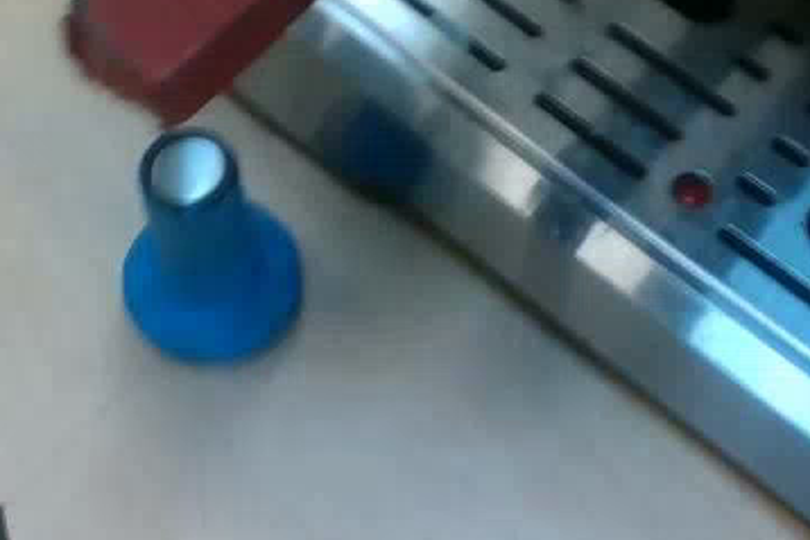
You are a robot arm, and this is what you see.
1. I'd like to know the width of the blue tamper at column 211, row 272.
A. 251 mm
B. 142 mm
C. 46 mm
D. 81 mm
C.
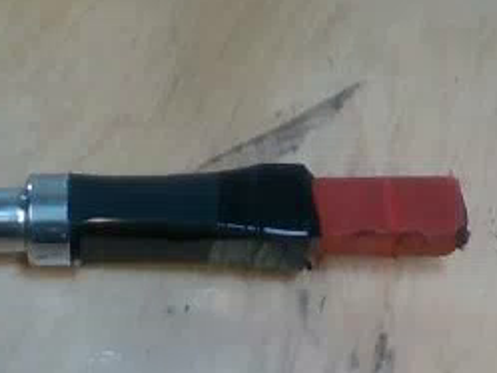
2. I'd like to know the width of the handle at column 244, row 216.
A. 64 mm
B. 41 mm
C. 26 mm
C.
